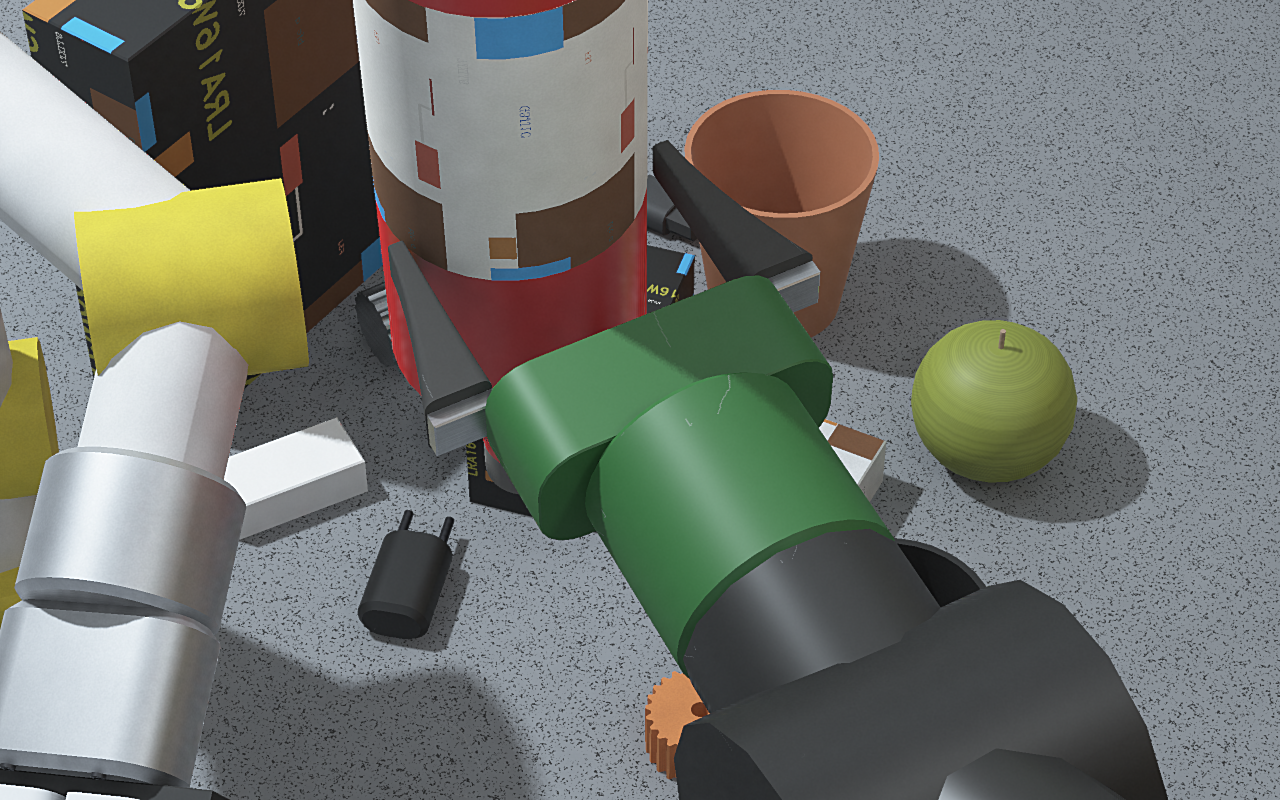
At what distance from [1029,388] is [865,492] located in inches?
3.47

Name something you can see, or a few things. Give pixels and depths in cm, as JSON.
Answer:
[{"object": "bottle", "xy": [510, 168], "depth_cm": 84.9}, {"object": "cup", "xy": [792, 175], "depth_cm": 138.3}]

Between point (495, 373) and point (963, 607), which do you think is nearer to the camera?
point (963, 607)

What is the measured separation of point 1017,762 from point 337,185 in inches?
26.82

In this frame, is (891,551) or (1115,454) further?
(1115,454)

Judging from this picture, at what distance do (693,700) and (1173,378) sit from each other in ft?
1.033

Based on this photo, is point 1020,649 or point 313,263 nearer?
point 1020,649

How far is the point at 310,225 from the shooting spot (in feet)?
4.388

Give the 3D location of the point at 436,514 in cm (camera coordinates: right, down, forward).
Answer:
(-9.3, 5.2, 129.6)

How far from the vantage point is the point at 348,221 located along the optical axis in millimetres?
1365

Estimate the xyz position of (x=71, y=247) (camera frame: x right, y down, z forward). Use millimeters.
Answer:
(-194, -52, 973)

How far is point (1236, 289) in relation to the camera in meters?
1.400

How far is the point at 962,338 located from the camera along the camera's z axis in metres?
1.283

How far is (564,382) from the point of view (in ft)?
2.752

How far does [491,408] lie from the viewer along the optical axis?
33.32 inches

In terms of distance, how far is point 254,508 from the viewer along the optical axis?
4.183ft

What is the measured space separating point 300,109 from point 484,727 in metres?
0.294

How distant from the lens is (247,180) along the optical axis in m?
1.277
